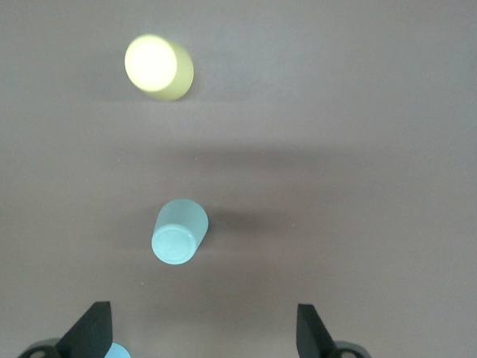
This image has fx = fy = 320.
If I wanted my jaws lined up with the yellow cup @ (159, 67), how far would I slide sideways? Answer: Something like 61 mm to the left.
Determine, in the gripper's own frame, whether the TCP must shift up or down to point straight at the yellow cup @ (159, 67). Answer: Shift up.
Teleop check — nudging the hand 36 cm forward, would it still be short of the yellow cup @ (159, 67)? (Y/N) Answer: N
